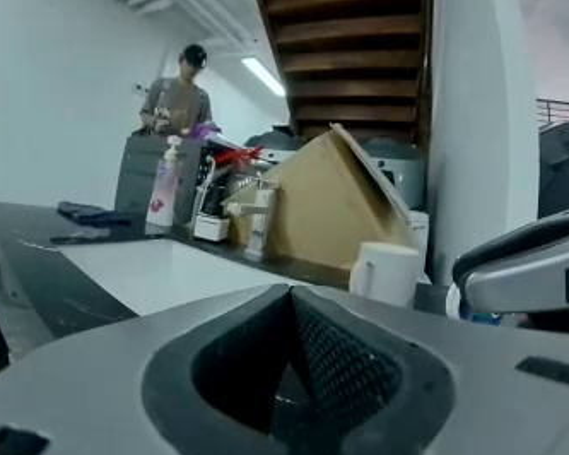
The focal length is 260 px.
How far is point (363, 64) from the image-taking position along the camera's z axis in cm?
174.4

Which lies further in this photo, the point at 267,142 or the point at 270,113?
the point at 270,113

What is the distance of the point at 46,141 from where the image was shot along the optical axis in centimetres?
150.6

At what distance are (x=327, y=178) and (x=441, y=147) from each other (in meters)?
1.587

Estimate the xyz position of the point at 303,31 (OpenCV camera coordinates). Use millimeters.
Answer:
(154, -1543, 1660)

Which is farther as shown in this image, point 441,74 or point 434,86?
point 434,86

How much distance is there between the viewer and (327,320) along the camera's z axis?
91mm

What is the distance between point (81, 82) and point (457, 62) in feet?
9.072

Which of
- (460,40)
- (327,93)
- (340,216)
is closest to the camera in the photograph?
(340,216)

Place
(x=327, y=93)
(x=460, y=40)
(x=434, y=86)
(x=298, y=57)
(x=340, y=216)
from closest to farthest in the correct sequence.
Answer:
1. (x=340, y=216)
2. (x=460, y=40)
3. (x=434, y=86)
4. (x=298, y=57)
5. (x=327, y=93)

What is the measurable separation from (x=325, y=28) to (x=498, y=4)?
1442 mm

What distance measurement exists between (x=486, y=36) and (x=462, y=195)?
0.714 meters

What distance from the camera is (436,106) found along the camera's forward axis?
1841 millimetres

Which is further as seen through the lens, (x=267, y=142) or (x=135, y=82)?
(x=135, y=82)

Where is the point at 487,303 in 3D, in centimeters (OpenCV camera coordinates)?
(10.7, 4.6, 12.1)

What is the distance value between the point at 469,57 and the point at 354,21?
3.482 feet

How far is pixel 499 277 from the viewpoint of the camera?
11.6cm

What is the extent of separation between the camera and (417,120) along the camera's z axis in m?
2.040

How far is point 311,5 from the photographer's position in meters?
1.423

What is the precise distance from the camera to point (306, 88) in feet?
7.212

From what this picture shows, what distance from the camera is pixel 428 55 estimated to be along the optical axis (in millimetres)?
1475

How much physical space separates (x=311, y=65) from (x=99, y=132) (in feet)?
6.536

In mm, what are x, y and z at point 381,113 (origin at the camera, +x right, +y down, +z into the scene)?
(941, -1046, 2188)
